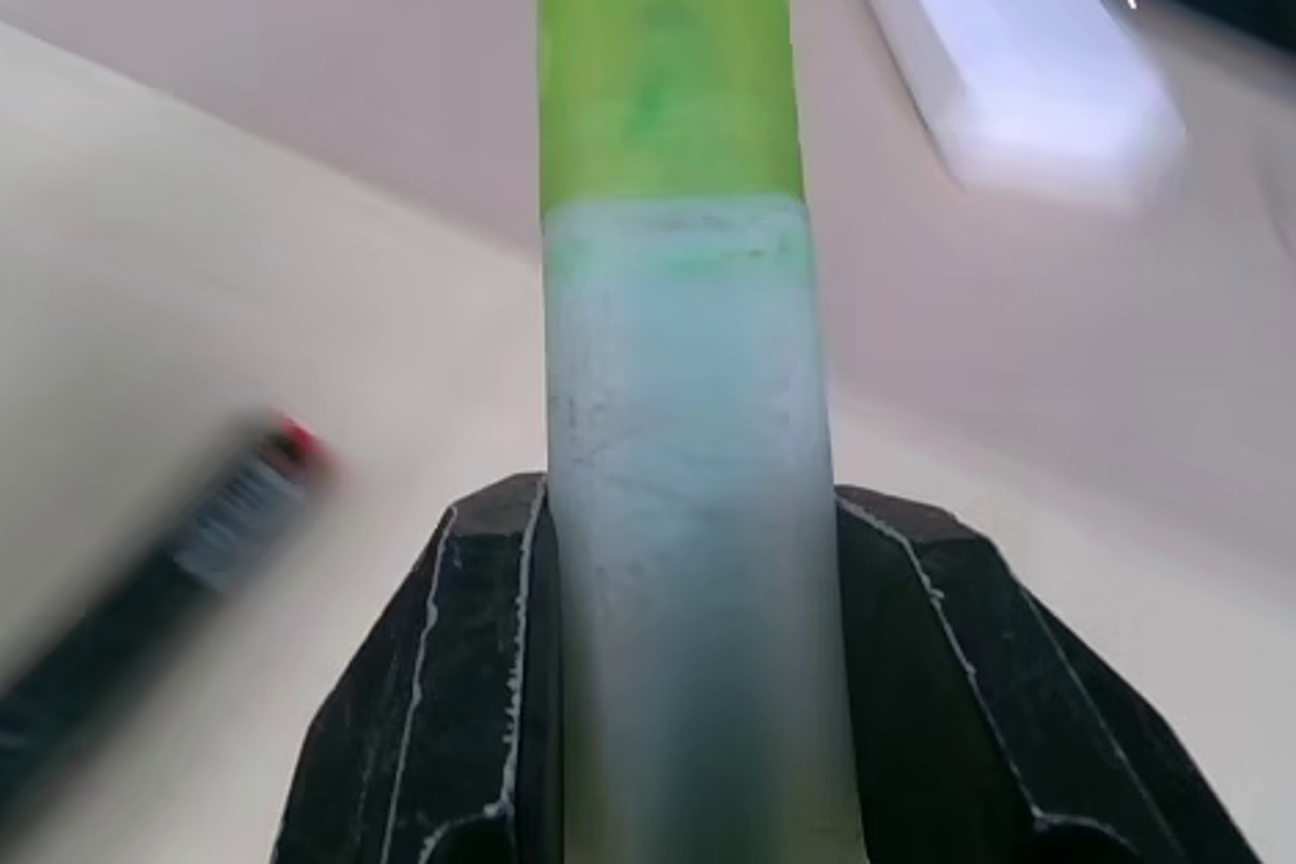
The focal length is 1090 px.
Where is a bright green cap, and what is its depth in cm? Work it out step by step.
Location: (664, 23)
Edges: (540, 59), (788, 45)
Apparent span = √((788 - 540)² + (59 - 45)²) = 248 px
True span ≈ 2.3 cm
Distance = focal length · true span / apparent span = 1090 · 2.3 / 248 = 10.1 cm
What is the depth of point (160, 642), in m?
0.195
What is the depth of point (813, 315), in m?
0.095
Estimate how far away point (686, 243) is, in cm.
9.2
